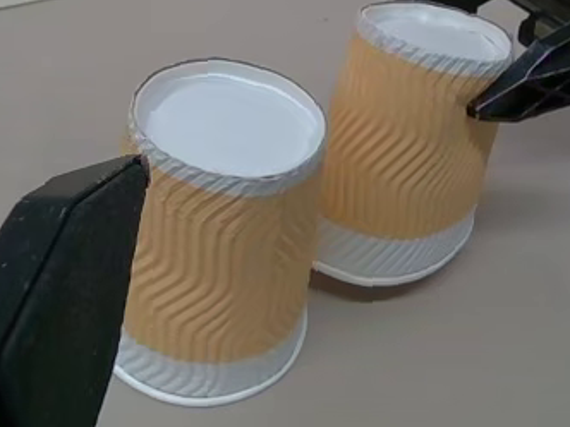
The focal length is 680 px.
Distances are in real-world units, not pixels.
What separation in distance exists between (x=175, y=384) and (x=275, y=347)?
1.25 inches

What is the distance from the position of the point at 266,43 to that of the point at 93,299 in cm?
30.3

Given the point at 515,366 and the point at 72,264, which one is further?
the point at 515,366

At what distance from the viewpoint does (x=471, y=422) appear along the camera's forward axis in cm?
22.2

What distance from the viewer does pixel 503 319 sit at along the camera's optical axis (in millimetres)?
254

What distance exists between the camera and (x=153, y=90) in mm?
185

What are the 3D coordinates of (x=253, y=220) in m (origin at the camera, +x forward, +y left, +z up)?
(0.181, 0.008, -0.001)

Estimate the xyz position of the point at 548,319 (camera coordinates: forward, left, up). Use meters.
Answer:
(0.257, -0.099, -0.040)

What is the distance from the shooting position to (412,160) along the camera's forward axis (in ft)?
0.740

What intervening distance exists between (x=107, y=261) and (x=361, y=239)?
16.5 centimetres

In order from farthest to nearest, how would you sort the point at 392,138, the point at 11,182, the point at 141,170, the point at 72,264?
the point at 11,182 → the point at 392,138 → the point at 141,170 → the point at 72,264

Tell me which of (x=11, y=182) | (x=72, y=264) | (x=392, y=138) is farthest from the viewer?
(x=11, y=182)

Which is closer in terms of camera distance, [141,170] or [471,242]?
[141,170]

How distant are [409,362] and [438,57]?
0.336 ft

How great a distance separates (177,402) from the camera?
210 mm

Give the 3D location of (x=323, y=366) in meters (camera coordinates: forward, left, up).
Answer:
(0.228, -0.013, -0.049)

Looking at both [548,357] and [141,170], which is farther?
[548,357]

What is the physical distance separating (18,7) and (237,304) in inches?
9.46

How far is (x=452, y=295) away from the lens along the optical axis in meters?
0.258

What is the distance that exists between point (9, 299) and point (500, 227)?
25.3cm

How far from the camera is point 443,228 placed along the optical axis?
0.811 feet

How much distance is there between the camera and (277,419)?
212 millimetres

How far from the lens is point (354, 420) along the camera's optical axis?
216mm
